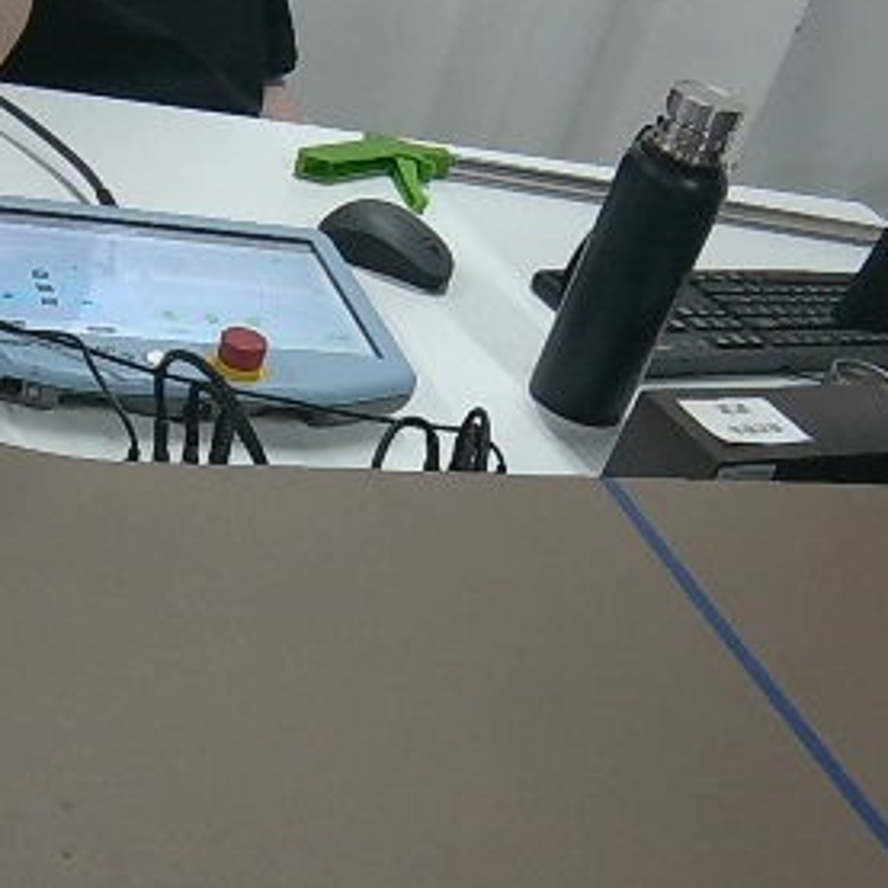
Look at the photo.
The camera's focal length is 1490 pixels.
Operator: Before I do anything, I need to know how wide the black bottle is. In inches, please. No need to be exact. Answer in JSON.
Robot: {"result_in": 3}
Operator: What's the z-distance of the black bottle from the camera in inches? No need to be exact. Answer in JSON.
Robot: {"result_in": 37}
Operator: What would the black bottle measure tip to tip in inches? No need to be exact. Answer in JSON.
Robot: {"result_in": 9}
